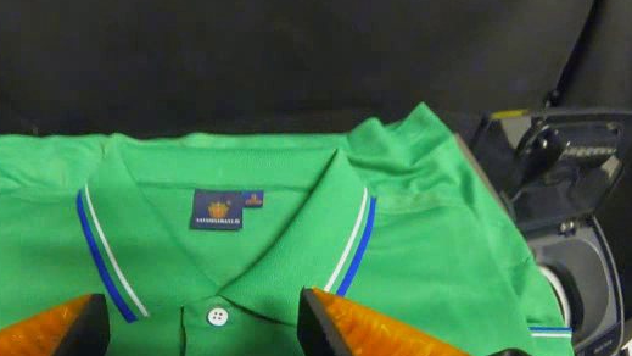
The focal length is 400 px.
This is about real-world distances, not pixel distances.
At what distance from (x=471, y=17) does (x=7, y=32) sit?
90.3 cm

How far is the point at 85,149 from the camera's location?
244 millimetres

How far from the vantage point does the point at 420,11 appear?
700 mm

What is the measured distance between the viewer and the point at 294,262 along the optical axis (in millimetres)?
194

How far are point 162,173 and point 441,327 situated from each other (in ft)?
0.63

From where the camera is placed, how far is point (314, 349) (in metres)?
0.13

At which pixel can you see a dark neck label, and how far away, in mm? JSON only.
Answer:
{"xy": [217, 209], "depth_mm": 220}

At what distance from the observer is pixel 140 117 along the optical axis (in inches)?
28.00

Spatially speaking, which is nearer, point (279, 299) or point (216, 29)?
point (279, 299)

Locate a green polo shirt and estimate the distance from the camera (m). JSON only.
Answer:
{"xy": [196, 266], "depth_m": 0.189}

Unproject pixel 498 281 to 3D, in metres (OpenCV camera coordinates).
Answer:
(0.108, 0.068, 0.205)

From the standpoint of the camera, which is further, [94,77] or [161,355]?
[94,77]

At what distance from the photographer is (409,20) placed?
710 mm

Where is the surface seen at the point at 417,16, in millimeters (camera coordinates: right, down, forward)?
(216, -345, 708)

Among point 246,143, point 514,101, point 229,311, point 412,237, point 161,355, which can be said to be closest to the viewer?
point 161,355

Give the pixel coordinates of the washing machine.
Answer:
(580, 278)

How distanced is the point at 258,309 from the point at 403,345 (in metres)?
0.08

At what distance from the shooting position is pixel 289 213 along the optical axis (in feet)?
0.74

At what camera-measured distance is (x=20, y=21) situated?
1.560 feet

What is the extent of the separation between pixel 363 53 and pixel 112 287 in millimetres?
691
